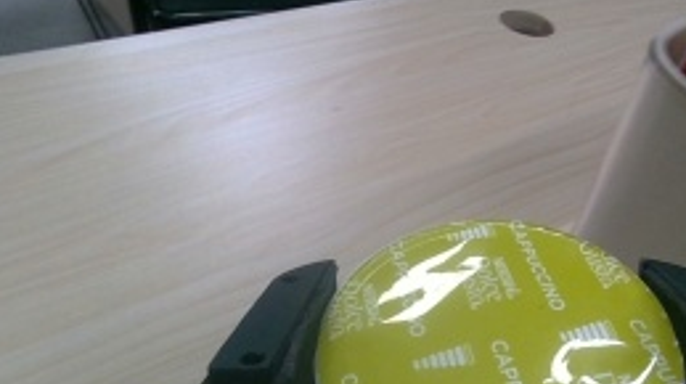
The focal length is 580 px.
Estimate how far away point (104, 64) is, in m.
0.36
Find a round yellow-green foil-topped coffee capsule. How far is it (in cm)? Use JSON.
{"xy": [499, 372], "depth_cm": 7.8}
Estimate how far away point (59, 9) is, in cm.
140.8
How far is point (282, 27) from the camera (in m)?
0.43
